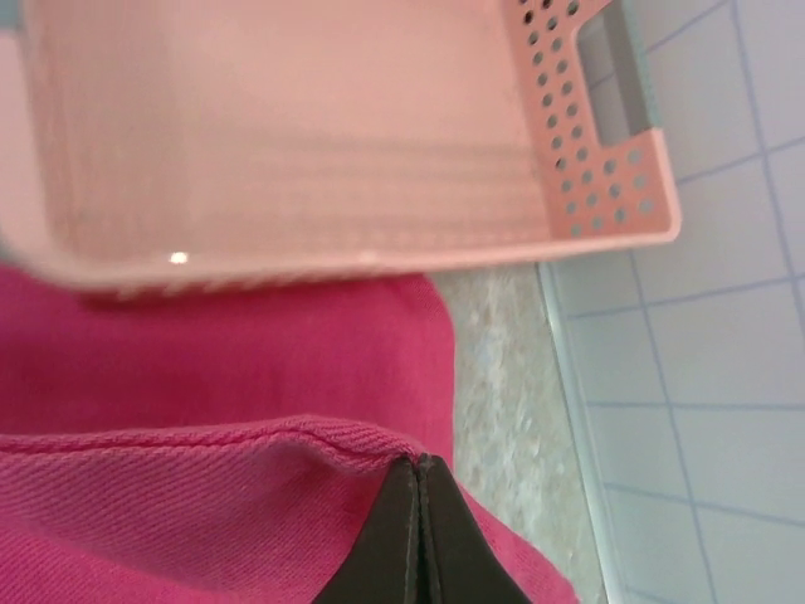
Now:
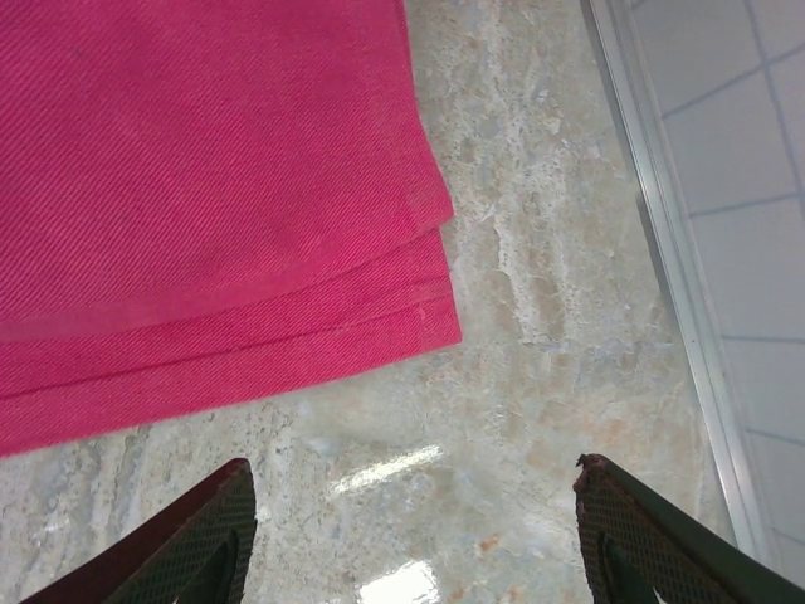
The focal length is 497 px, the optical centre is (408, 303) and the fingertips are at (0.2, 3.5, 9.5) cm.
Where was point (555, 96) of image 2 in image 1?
[536, 423]
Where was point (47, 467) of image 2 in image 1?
out of view
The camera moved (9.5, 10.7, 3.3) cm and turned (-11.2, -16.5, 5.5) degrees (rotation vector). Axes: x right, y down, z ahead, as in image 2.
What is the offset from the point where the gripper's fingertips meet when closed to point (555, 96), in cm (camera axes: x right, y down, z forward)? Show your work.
In image 1: (536, 423)
Lens distortion: small
Without the rotation = (536, 423) rotated by (11.2, 16.5, -5.5) degrees = (708, 311)
Parallax in y = 311 - 96 = 215 px
Pixels from centre = 311 - 303 = 8 px
Depth = (focal length * move down - pixels from centre * move ahead) / parallax = (497 * 10.7 - 8 * 3.3) / 215 = (5317.9 - 26.4) / 215 = 5291.5 / 215 = 24.6 cm
Right of the camera: about 7.4 cm
Down from the camera: about -10.4 cm
Offset = (right, down, depth) - fingertips = (7.4, -10.4, 24.6) - (0.2, 3.5, 9.5) = (7.2, -13.9, 15.1) cm
Between the fingers? no
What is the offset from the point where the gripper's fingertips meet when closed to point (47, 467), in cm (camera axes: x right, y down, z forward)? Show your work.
In image 1: out of view, so can't triangulate
Depth: about 18.4 cm
Right of the camera: about -13.6 cm
Down from the camera: about 6.2 cm
Offset = (right, down, depth) - fingertips = (-13.6, 6.2, 18.4) - (0.2, 3.5, 9.5) = (-13.8, 2.7, 8.9) cm
Between the fingers? no
